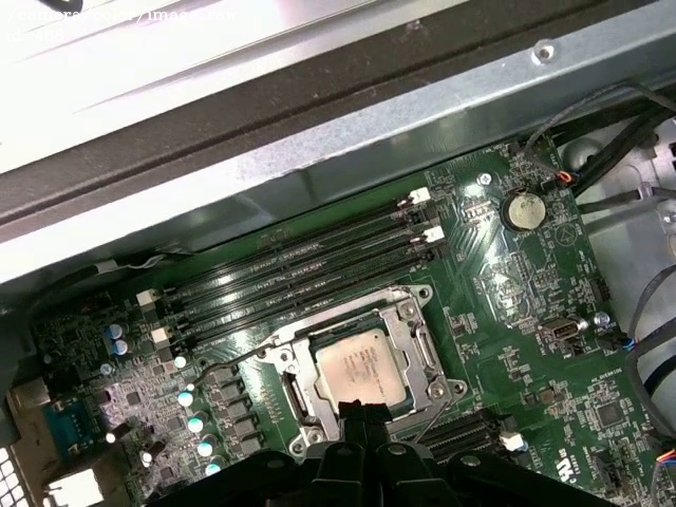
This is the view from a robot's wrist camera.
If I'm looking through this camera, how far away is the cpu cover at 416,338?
8.7 inches.
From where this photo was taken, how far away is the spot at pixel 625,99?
9.5 inches.
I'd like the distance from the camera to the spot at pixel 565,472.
9.1 inches.
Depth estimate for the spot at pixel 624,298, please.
9.6 inches.
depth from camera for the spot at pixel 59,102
9.8 inches.
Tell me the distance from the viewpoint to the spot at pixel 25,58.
9.6 inches.
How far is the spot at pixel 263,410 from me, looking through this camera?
9.0 inches.
